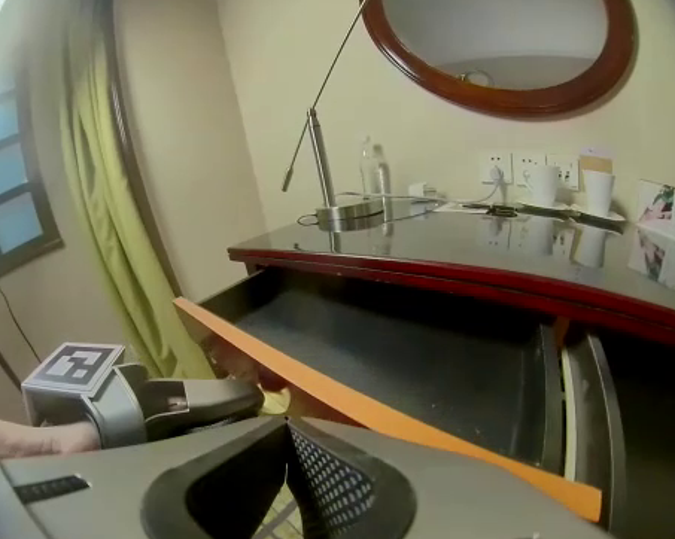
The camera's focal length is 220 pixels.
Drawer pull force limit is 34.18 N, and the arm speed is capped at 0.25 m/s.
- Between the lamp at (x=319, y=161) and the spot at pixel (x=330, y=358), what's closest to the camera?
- The spot at pixel (x=330, y=358) is nearer.
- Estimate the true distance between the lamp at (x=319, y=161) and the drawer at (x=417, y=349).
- 49.1 cm
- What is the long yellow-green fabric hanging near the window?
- A curtain
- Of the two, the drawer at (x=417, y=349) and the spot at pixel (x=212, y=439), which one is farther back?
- That would be the drawer at (x=417, y=349).
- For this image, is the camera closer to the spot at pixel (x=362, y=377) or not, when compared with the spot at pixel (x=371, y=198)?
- Yep
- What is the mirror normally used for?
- It is used for seeing your own reflection.
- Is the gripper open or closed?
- It looks closed
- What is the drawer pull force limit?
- The drawer pull force limit is 34.18 N.
